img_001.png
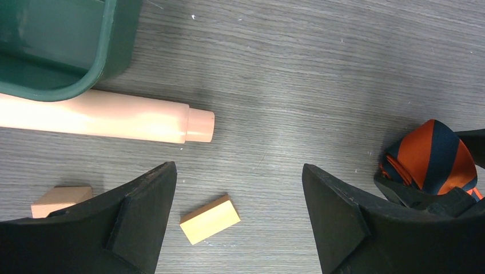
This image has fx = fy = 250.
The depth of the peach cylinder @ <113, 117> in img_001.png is 6.7 inches.
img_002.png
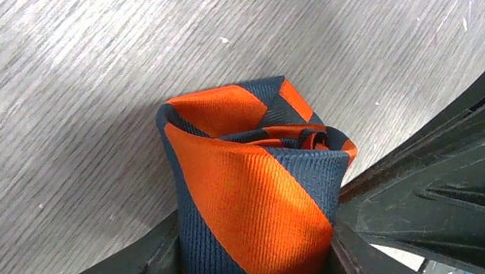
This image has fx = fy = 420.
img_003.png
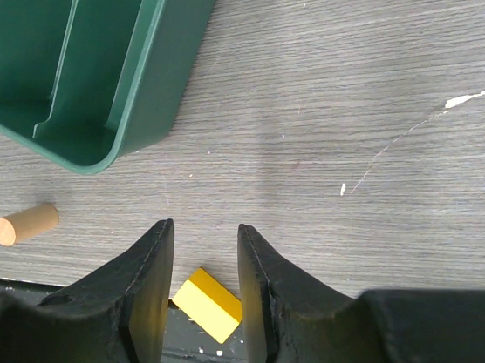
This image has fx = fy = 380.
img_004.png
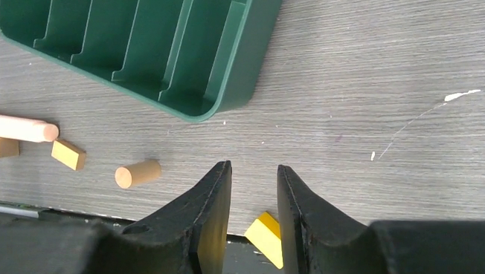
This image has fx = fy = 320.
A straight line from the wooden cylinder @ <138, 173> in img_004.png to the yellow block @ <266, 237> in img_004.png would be 6.3 inches long.
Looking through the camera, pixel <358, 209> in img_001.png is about 3.1 inches away.
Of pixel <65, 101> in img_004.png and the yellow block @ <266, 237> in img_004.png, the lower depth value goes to the yellow block @ <266, 237> in img_004.png.
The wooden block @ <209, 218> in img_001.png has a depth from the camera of 8.7 inches.
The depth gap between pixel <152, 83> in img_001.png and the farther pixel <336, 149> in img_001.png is 1.8 inches.
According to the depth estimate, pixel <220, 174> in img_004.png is 5.1 inches from the camera.
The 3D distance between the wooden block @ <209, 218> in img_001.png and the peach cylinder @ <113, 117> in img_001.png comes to 4.6 inches.
